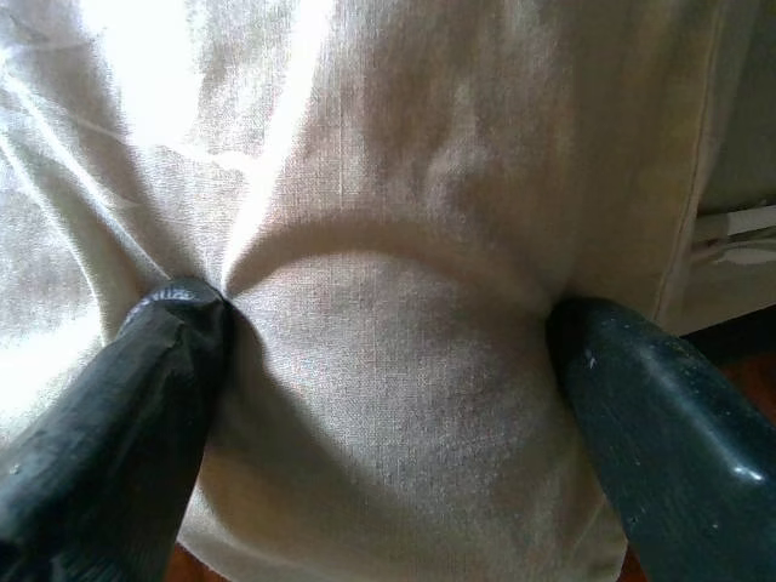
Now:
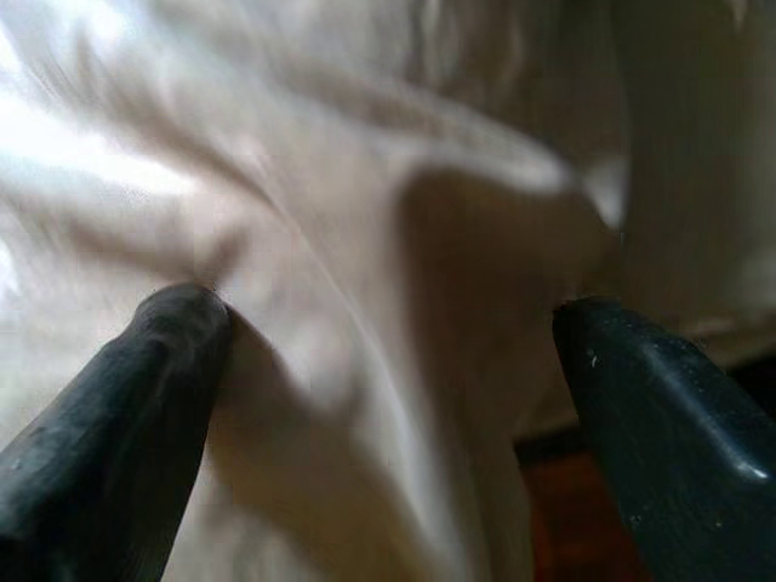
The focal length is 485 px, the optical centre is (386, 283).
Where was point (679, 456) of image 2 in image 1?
on the gripper
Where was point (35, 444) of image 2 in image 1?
on the gripper
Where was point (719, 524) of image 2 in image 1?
on the gripper
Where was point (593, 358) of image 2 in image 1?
on the gripper
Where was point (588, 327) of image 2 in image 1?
on the gripper
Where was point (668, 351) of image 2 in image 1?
on the gripper
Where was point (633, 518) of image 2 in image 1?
on the gripper
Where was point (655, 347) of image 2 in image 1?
on the gripper
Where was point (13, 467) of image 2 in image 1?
on the gripper
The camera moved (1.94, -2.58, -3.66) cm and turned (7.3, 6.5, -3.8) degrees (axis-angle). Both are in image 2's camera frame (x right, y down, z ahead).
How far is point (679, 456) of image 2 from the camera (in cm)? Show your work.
In image 1: it moves with the camera, so can't triangulate
Depth by eye ≈ 6.4 cm
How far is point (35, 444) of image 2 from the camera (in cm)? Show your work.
In image 1: it moves with the camera, so can't triangulate
Depth by eye ≈ 5.6 cm
